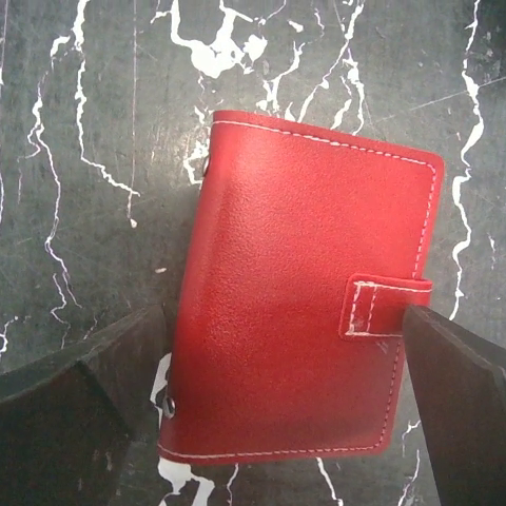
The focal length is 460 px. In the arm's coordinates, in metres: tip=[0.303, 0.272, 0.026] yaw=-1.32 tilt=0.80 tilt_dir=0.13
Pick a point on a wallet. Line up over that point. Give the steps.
Wallet: at (304, 281)
Spot straight below the gripper: (281, 316)
Gap right in the image: about 0.005 m
Gap up in the image: about 0.013 m
Image right, in the arm's axes = (cos(yaw), sin(yaw)) = (cos(-1.32), sin(-1.32)) = (0.248, -0.969)
Image up, in the arm's axes = (-sin(yaw), cos(yaw)) = (0.969, 0.248)
Move = gap right * image right + gap up * image up = 0.005 * (0.248, -0.969) + 0.013 * (0.969, 0.248) = (0.014, -0.002) m
Goal = tip + move = (0.303, 0.272) + (0.014, -0.002) = (0.317, 0.270) m
Distance to move = sqrt(0.014^2 + (-0.002)^2) = 0.014 m
Lined up to begin with (within 0.02 m)? 0.014 < 0.02, so yes
